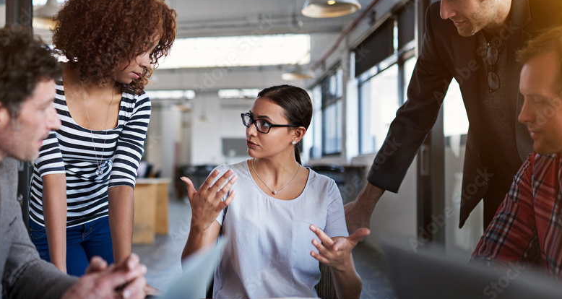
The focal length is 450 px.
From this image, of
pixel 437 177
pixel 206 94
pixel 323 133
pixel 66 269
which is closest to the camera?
pixel 66 269

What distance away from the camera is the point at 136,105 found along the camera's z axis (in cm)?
172

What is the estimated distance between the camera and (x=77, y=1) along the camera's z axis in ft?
5.14

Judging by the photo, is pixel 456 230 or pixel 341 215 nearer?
pixel 341 215

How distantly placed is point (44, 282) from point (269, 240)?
0.79m

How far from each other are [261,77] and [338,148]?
4791 millimetres

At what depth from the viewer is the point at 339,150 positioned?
371 inches

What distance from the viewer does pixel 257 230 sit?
1647 mm

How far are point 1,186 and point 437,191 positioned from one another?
9.42ft

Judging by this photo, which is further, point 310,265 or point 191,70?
point 191,70

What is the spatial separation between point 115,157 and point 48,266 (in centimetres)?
60

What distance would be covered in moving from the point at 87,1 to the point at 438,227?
9.58 feet

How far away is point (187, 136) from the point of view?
749 inches

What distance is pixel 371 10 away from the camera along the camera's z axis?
22.0 feet

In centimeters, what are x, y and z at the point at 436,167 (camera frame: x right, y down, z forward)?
(111, 13, 323)

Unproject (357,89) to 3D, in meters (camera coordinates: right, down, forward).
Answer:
(1.39, -1.09, 8.27)

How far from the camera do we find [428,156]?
127 inches

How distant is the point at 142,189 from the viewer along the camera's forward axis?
6597 millimetres

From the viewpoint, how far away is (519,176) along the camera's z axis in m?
1.29

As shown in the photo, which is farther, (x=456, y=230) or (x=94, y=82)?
(x=456, y=230)

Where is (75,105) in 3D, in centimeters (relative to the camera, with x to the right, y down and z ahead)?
(-73, -15, 159)

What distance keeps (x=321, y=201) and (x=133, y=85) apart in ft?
2.71

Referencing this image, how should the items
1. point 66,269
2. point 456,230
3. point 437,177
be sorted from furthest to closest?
point 456,230
point 437,177
point 66,269
